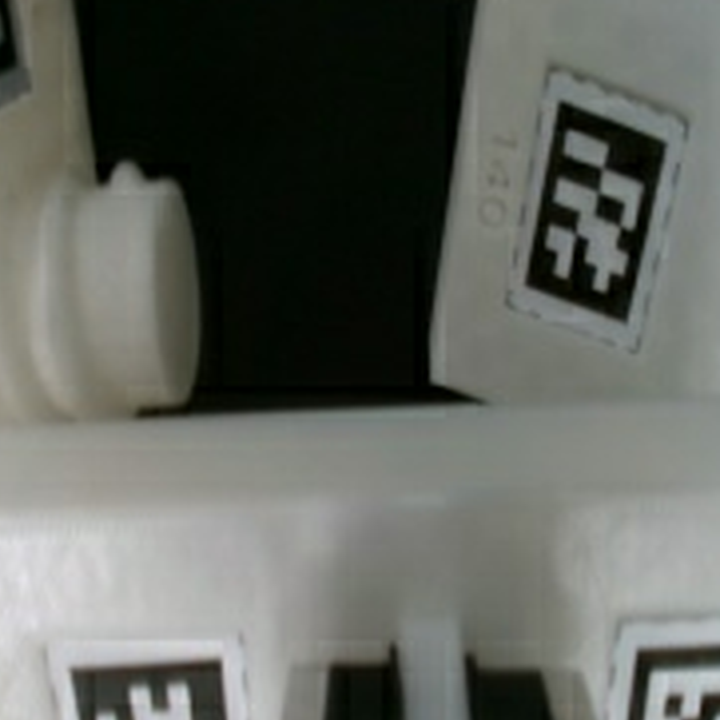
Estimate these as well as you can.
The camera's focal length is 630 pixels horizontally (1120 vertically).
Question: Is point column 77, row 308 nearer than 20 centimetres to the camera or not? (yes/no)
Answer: Yes

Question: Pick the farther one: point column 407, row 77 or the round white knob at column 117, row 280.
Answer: Farther: point column 407, row 77

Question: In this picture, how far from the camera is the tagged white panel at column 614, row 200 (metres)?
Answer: I'd estimate 0.114 metres.

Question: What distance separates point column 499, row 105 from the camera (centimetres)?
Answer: Point column 499, row 105 sits about 11.2 centimetres away.

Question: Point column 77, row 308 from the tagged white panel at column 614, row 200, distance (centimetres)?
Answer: I get 9.1 centimetres.

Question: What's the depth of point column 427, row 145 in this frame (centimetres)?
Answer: Maybe 12.6 centimetres.

